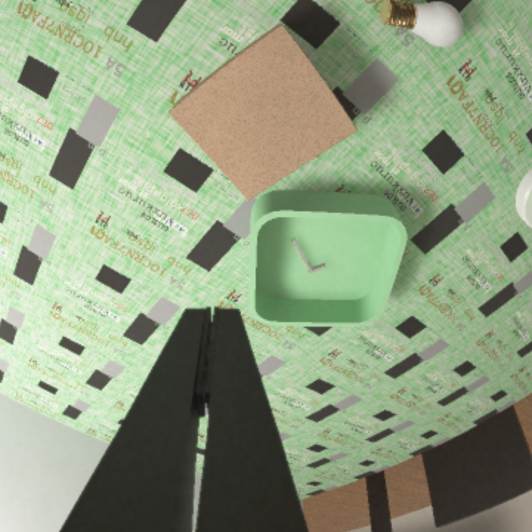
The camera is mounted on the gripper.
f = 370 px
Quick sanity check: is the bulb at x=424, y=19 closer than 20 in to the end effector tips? yes
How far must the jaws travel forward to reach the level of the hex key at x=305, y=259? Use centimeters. 29.0 cm
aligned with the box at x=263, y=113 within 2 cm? no
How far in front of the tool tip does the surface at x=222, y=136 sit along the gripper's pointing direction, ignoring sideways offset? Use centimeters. 23.6 cm
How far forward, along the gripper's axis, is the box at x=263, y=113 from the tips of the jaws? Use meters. 0.232 m
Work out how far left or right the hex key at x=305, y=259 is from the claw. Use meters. right 0.080 m
